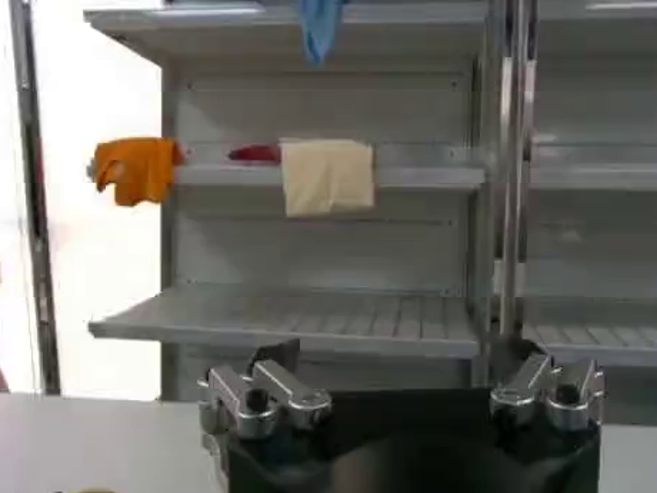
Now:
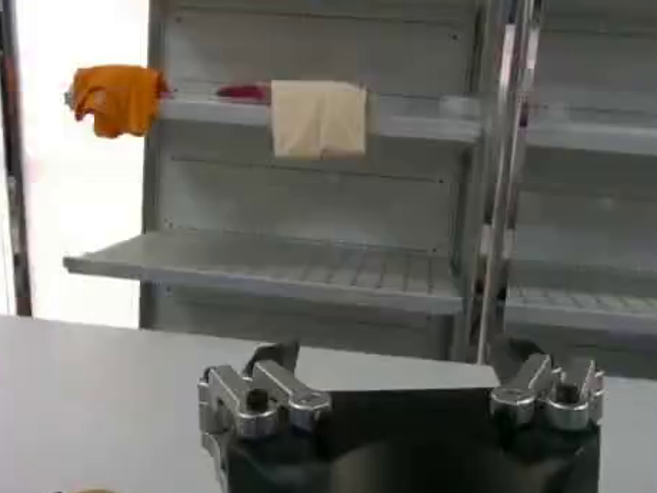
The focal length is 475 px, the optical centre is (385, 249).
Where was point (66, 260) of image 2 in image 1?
[91, 326]
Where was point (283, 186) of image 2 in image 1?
[296, 238]
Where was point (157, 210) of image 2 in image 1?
[175, 268]
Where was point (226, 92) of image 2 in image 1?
[238, 155]
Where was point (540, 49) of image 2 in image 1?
[538, 84]
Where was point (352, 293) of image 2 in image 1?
[369, 343]
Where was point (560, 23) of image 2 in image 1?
[554, 66]
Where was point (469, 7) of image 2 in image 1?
[465, 58]
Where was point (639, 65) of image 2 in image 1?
[634, 99]
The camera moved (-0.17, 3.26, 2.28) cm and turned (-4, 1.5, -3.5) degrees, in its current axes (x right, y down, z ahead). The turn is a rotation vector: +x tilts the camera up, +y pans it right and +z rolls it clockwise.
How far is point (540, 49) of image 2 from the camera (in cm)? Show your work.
In image 1: (538, 84)
Lens distortion: small
Without the rotation = (538, 84) rotated by (4, -1.5, 3.5) degrees = (539, 57)
Parallax in y = 57 - 49 = 8 px, too small to triangulate
Estimated depth ≈ 123.7 cm
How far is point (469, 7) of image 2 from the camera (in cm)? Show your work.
In image 1: (465, 58)
Lens distortion: small
Without the rotation = (465, 58) rotated by (4, -1.5, 3.5) degrees = (467, 24)
Parallax in y = 24 - 7 = 17 px
Pixels from centre = 24 - 249 = -225 px
Depth = (focal length * move down - pixels from centre * move ahead) / parallax = (475 * 3.26 - (-225) * 2.28) / 17 = (1548.5 - (-513)) / 17 = 2061.5 / 17 = 121.3 cm
